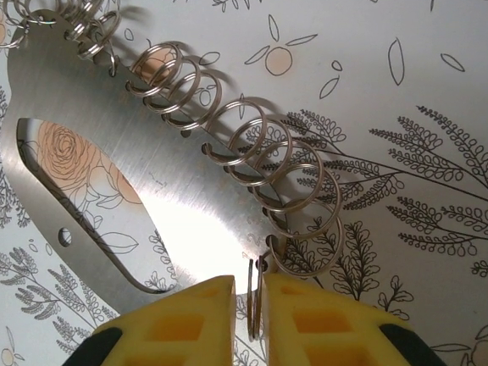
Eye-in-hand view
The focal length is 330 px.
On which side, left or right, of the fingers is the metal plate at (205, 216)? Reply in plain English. From what I can see, left.
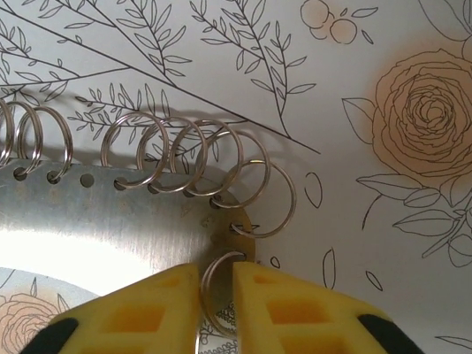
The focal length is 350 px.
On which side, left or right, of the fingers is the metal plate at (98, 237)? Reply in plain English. From what I can see, left.
